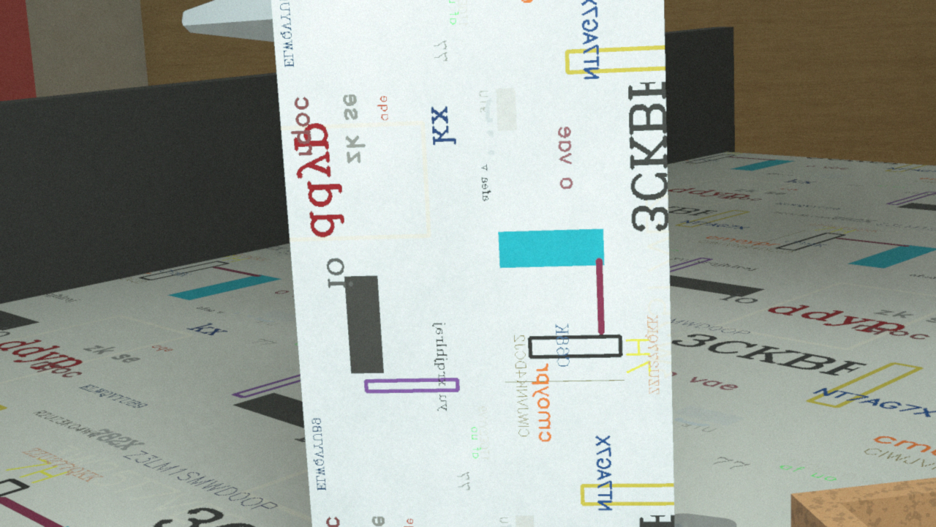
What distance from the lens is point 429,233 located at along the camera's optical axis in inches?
10.37

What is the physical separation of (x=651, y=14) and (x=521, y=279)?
2.18 inches

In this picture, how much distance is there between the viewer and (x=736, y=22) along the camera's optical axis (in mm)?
3688

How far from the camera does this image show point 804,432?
477 millimetres

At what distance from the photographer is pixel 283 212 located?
86.8cm

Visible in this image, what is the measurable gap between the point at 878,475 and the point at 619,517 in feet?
0.628

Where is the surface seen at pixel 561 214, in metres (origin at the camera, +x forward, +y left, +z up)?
(0.260, -0.018, 0.009)

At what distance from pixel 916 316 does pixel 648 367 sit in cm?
39.4

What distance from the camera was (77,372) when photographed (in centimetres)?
59.9

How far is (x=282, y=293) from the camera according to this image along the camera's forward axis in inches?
28.82

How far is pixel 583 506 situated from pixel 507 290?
0.046m

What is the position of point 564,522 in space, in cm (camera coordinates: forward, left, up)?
(27.3, -1.9, -5.1)

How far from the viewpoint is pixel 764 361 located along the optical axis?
1.850 feet

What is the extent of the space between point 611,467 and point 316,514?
6.0 centimetres

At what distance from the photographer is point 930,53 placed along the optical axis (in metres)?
3.511

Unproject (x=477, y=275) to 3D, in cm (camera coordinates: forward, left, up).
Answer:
(26.4, -0.2, -0.2)

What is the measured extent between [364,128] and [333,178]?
12 millimetres

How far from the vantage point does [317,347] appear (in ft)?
0.888
